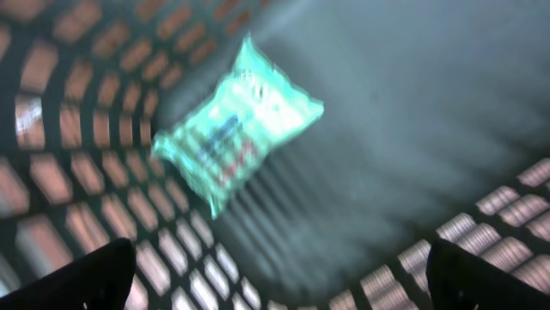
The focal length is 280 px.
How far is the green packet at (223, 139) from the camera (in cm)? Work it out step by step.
Physical size: about 12.0 cm
Edges: (186, 181), (284, 75)
Size in the image = sqrt((284 - 186)^2 + (181 - 75)^2) = 144 px
Distance from the camera = focal length * physical size / size in the image = 280 * 12.0 / 144 = 23.3 cm
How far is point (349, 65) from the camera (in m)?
0.241
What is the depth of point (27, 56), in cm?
13.1
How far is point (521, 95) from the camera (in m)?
0.228
